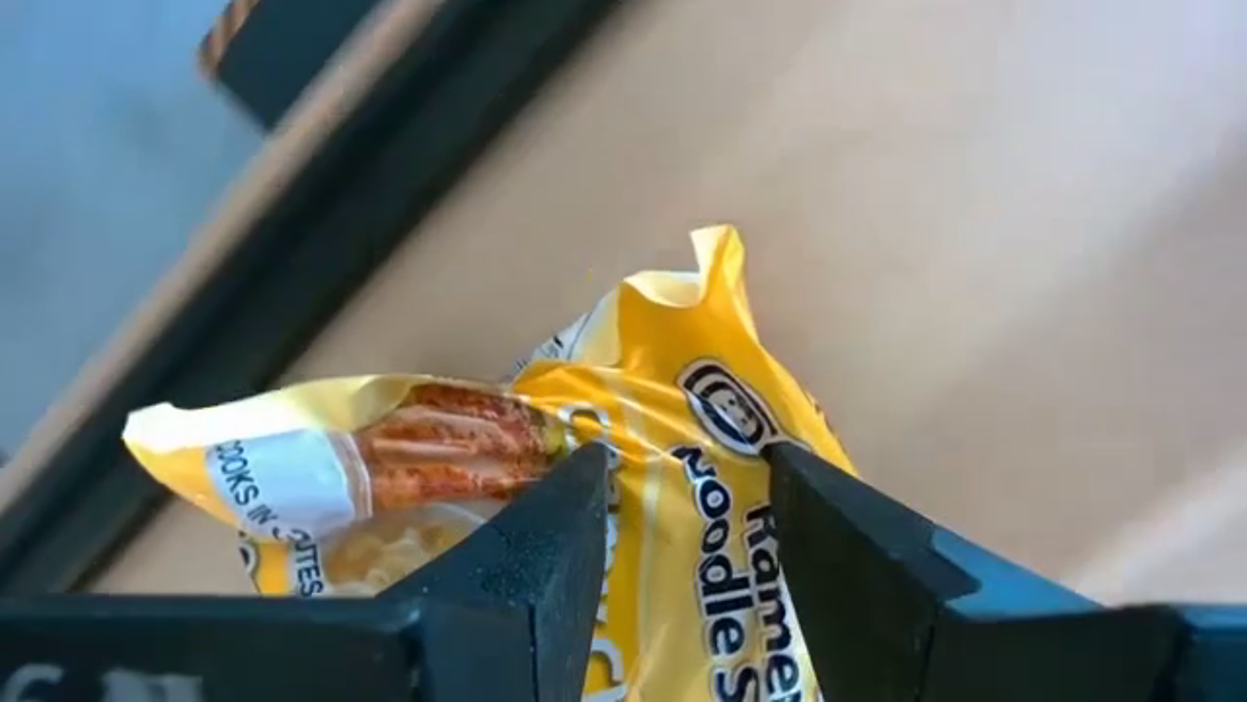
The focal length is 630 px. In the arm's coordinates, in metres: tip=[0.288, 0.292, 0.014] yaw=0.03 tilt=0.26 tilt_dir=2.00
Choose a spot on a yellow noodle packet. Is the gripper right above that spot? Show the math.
Yellow noodle packet: pixel (653, 465)
Where the gripper would land: (687, 467)
Gap right in the picture ≈ -0.005 m
Gap up in the picture ≈ 0.004 m
Picture right, in the arm's axes = (cos(yaw), sin(yaw)) = (cos(0.03), sin(0.03)) = (1.000, 0.030)
Picture up, in the arm's axes = (-sin(yaw), cos(yaw)) = (-0.030, 1.000)
Move = gap right · picture right + gap up · picture up = -0.005 · (1.000, 0.030) + 0.004 · (-0.030, 1.000) = (-0.005, 0.004) m
New position = tip + move = (0.288, 0.292) + (-0.005, 0.004) = (0.283, 0.296) m
Distance to move = √((-0.005)² + 0.004²) = 0.006 m
Lined up (within 0.02 m)? 0.006 < 0.02, so yes
